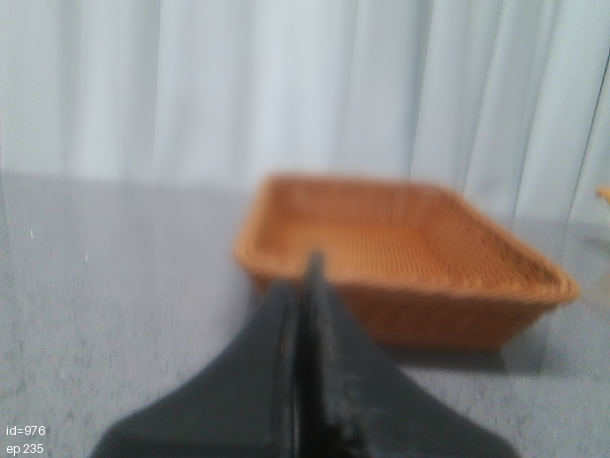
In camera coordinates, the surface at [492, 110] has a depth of 30.1 inches.
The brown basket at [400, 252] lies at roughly 20.9 inches from the camera.
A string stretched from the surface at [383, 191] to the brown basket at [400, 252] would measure 4.5 inches.
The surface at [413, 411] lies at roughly 2.6 inches from the camera.
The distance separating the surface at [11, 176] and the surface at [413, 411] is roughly 34.7 inches.
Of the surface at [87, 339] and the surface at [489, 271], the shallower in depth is the surface at [87, 339].
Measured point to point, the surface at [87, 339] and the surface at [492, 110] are 26.7 inches apart.
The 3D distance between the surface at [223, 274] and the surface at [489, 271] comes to 9.7 inches.
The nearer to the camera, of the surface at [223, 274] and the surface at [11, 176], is the surface at [223, 274].
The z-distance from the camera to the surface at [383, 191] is 24.3 inches.
